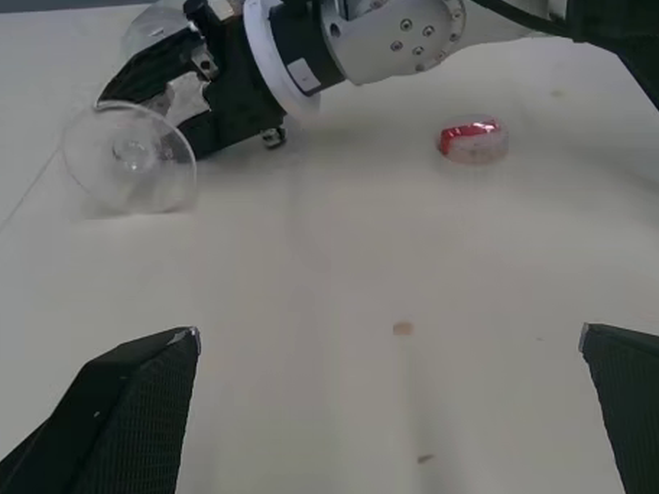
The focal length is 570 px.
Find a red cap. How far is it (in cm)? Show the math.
Location: (471, 140)
Edge pixels: (437, 140), (507, 140)
Span in the image = 507 − 437 = 70 px
Real span ≈ 4.0 cm
Depth = focal length × real span ÷ span in the image = 570 × 4.0 ÷ 70 = 32.6 cm
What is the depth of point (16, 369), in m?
0.242
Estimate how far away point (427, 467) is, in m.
0.196
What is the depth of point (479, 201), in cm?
29.5
